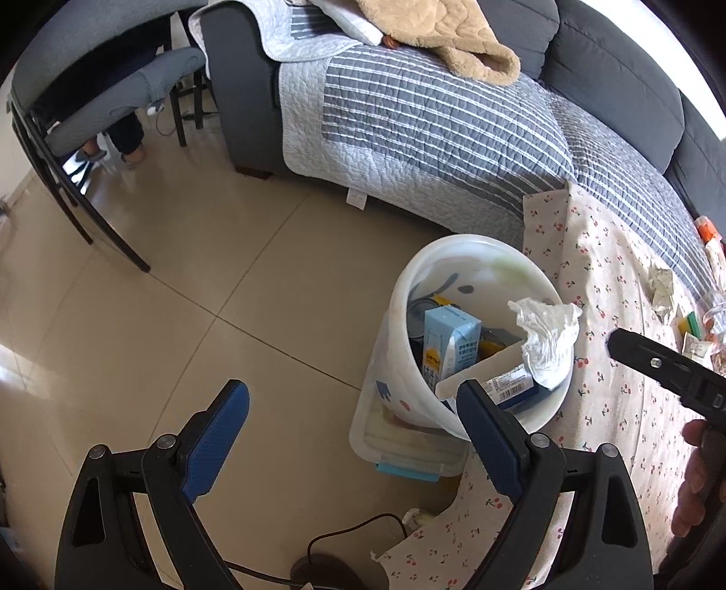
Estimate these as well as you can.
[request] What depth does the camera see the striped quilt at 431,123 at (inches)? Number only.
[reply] 14.7
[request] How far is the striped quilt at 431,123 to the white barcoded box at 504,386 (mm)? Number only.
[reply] 403
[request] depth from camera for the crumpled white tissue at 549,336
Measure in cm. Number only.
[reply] 19.2
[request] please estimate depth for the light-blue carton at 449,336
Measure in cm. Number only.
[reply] 24.0
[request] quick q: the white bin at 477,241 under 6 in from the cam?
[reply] Nope
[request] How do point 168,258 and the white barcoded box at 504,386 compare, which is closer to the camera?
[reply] white barcoded box at 504,386
